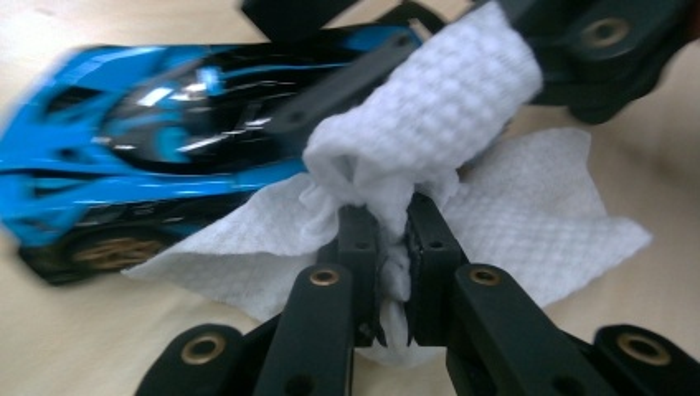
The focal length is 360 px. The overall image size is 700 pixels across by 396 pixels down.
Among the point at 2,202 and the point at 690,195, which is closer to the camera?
the point at 2,202

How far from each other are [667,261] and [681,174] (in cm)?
5.2

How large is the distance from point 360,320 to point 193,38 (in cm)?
14.5

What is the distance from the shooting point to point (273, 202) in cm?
8.5

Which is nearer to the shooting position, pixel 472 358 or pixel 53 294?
pixel 472 358

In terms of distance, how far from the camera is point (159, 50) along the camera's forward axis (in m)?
0.113

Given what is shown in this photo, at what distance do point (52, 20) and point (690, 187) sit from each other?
0.918 feet

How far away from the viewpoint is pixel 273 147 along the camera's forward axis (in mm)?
96

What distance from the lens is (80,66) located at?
0.106 meters

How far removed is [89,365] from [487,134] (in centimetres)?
10.5

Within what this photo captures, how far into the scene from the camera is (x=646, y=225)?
0.139 meters

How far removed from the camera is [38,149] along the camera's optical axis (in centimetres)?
9.3

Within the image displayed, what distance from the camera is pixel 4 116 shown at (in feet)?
0.394

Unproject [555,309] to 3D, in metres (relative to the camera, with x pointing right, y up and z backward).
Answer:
(0.066, -0.036, -0.114)

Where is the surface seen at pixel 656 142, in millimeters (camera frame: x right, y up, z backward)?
(143, 26, -167)

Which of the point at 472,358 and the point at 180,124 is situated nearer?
the point at 472,358

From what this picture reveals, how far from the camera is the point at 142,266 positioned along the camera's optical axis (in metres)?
0.086

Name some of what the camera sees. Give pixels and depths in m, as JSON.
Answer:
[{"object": "bunched white wipe", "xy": [430, 124], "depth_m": 0.061}]
